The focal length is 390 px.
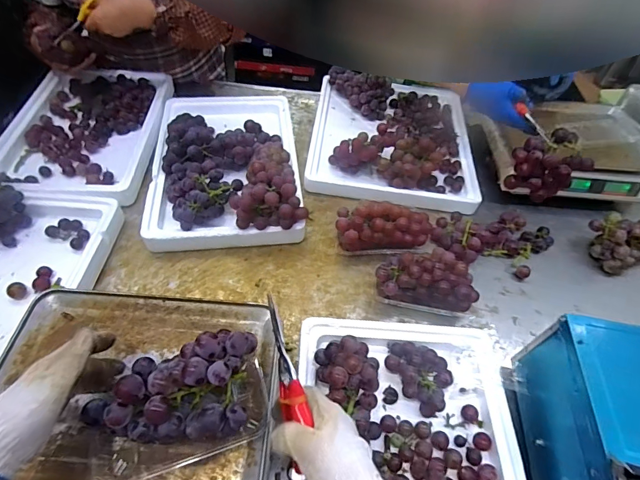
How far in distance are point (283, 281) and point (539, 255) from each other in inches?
21.43

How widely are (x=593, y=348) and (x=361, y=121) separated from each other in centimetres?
75.0

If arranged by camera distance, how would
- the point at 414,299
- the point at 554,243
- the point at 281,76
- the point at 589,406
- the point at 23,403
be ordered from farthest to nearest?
the point at 281,76 > the point at 554,243 > the point at 414,299 > the point at 589,406 > the point at 23,403

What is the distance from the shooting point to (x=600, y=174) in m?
0.88

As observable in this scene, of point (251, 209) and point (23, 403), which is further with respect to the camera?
point (251, 209)

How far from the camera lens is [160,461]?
1.394 ft

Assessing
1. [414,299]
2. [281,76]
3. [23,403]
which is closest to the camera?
[23,403]

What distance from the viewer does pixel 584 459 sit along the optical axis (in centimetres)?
43.7

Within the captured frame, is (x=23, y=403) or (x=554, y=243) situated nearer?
(x=23, y=403)

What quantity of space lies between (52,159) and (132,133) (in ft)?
0.59

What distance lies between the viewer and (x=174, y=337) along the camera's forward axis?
1.691 feet

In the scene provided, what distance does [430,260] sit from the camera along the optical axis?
677 millimetres

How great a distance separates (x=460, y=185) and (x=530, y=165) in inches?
7.53

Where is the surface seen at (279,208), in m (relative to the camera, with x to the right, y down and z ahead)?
(-0.072, -0.057, 0.688)

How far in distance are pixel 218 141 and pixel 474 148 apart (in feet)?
2.11

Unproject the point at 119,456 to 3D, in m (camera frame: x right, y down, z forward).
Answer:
(-0.220, 0.238, 0.424)

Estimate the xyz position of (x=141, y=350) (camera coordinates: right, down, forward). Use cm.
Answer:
(-23.2, 14.4, 50.1)

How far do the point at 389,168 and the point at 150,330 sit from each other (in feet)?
1.86

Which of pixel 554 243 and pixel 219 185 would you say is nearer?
pixel 219 185

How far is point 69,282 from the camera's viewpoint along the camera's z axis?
2.140 ft

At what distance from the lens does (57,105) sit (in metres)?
0.98

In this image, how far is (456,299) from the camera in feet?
2.15

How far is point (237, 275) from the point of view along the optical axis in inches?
27.84
